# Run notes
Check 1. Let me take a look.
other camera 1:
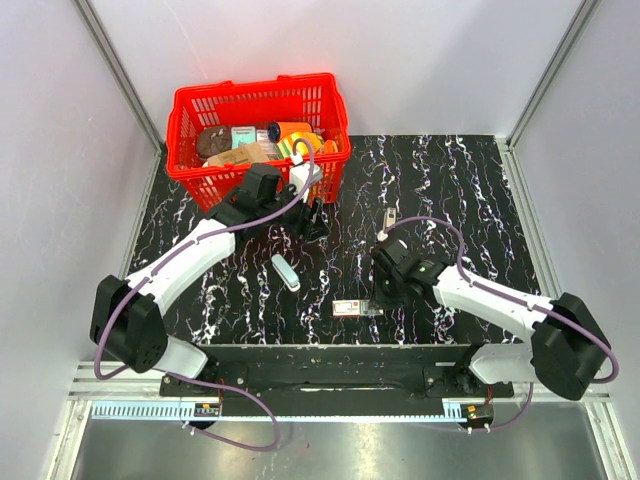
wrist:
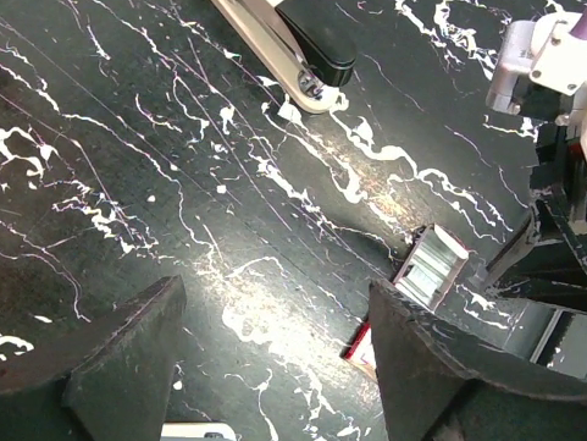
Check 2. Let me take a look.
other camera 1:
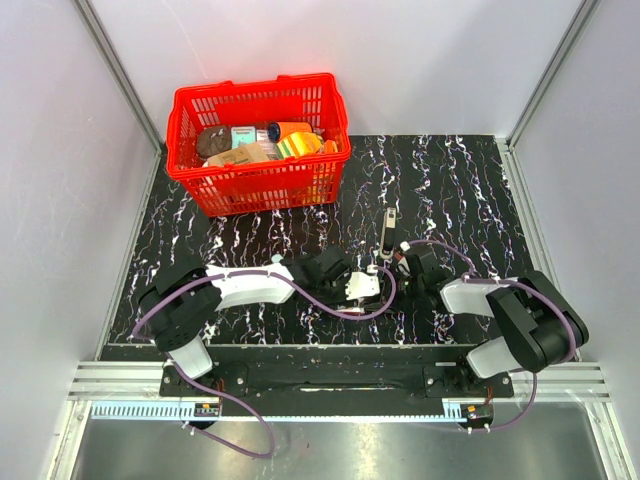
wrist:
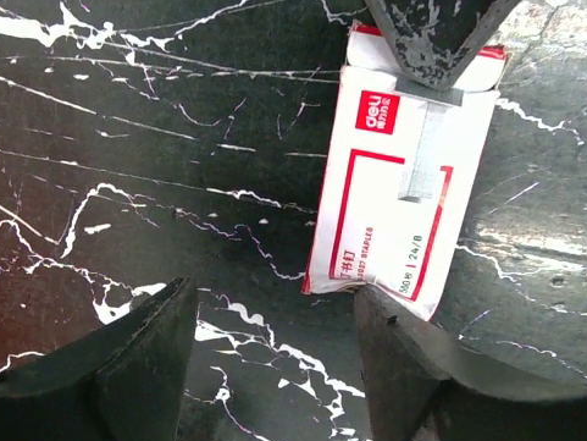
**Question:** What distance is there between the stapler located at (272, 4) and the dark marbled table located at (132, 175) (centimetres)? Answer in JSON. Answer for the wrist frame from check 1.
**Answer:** {"value_cm": 14.8}

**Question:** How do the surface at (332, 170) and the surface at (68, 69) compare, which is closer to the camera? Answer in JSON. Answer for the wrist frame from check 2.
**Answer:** {"value": "surface at (332, 170)"}

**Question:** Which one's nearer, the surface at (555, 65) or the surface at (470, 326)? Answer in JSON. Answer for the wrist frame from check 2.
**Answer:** {"value": "surface at (555, 65)"}

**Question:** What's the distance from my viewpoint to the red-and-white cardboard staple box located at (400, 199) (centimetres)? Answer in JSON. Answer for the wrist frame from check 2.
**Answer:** {"value_cm": 12.7}

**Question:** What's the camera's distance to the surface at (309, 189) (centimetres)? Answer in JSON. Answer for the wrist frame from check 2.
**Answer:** {"value_cm": 14.6}

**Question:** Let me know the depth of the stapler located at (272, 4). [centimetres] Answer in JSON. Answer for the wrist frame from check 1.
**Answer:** {"value_cm": 31.6}

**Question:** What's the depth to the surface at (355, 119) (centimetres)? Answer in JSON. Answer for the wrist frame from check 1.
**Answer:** {"value_cm": 37.9}

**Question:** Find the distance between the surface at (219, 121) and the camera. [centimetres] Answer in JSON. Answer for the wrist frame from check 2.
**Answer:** {"value_cm": 14.5}

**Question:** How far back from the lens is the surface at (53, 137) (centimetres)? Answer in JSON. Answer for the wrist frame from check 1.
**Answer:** {"value_cm": 30.9}

